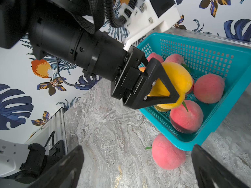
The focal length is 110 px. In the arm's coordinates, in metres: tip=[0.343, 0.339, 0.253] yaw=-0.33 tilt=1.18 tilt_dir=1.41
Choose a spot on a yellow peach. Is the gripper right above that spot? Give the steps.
Yellow peach: pixel (178, 75)
Spot straight below the gripper: (176, 173)
Offset right in the image ≈ 0.052 m
Offset up in the image ≈ 0.119 m
Image right, in the arm's axes = (cos(yaw), sin(yaw)) = (cos(-0.33), sin(-0.33)) = (0.946, -0.324)
Image up, in the arm's axes = (-sin(yaw), cos(yaw)) = (0.324, 0.946)
Move = offset right · image right + offset up · image up = 0.052 · (0.946, -0.324) + 0.119 · (0.324, 0.946) = (0.088, 0.096) m
Goal = tip + move = (0.343, 0.339) + (0.088, 0.096) = (0.431, 0.435) m
Distance to move = √(0.088² + 0.096²) = 0.130 m
Lined up (within 0.02 m)? 0.130 ≥ 0.02, so no
